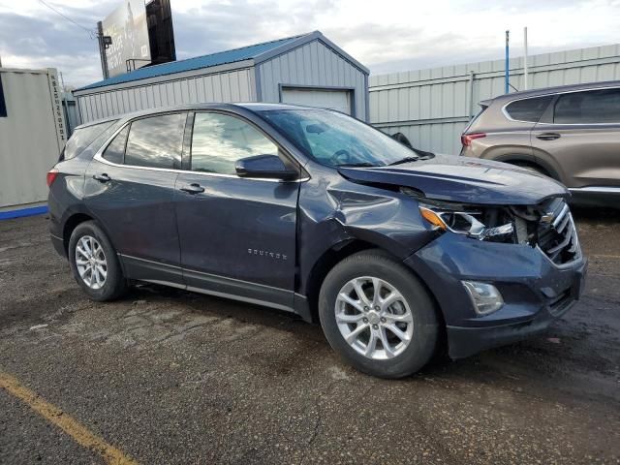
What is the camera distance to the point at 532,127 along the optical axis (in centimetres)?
689

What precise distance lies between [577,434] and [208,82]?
9712mm

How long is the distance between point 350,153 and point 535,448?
2.13 m

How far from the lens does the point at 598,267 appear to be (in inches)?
202

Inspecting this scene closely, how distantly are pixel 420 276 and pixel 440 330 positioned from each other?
33cm

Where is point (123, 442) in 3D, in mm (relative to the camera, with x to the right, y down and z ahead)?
(-921, 1036, 2607)

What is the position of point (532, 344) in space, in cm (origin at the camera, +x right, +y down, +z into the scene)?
(147, 74, 350)

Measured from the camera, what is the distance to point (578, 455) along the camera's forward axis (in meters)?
2.34

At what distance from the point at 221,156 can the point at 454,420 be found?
2.33 meters

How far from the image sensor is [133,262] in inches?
173

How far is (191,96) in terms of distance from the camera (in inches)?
437

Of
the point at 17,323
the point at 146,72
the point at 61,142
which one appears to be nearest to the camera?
the point at 17,323

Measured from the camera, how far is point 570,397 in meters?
2.82

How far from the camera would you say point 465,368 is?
10.5ft

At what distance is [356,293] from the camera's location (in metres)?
3.11

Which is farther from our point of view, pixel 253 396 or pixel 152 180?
pixel 152 180

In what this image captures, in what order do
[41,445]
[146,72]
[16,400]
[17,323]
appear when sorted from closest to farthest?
[41,445], [16,400], [17,323], [146,72]

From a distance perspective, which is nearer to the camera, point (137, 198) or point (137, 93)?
point (137, 198)

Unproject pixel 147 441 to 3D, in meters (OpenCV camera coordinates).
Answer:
(-0.80, 1.03, 2.61)

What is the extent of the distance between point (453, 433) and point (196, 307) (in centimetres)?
264

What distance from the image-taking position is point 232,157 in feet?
12.3

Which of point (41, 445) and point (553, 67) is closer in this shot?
point (41, 445)

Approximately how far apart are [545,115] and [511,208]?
184 inches
